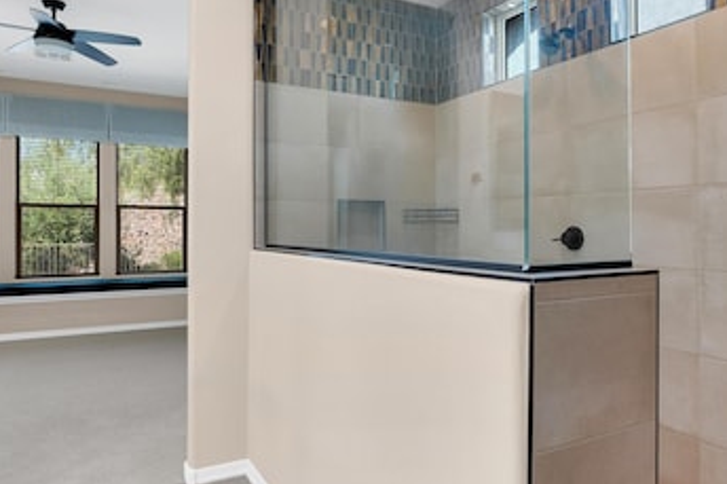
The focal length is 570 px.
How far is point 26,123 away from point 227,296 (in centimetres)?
497

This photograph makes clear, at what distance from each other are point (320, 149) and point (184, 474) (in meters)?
1.74

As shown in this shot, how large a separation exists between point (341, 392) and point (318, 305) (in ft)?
1.11

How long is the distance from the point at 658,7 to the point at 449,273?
6.27 feet

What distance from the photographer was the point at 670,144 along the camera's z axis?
229 cm

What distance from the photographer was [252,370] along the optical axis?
288cm

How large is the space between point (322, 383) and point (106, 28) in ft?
14.6

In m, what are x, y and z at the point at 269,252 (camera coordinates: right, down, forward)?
(-0.42, 0.05, 2.69)

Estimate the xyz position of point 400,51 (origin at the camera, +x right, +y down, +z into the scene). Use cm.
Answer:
(16, -78, 229)

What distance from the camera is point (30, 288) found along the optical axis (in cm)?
668

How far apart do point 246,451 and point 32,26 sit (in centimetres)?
435

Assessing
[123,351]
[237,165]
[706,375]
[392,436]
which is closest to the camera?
[392,436]

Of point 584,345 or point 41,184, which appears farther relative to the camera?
point 41,184

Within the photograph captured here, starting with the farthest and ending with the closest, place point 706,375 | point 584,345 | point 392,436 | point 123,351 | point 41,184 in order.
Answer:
point 41,184
point 123,351
point 706,375
point 392,436
point 584,345

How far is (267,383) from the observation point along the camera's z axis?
8.74 ft

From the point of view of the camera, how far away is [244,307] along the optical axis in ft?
9.65

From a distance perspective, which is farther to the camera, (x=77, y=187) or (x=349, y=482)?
(x=77, y=187)

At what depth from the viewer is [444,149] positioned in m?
2.10

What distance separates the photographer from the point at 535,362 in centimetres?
113

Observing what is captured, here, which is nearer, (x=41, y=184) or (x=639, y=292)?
(x=639, y=292)

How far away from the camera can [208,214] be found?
285 cm

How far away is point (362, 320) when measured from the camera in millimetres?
1788

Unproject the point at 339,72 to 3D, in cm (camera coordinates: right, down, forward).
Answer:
(-10, -76, 253)
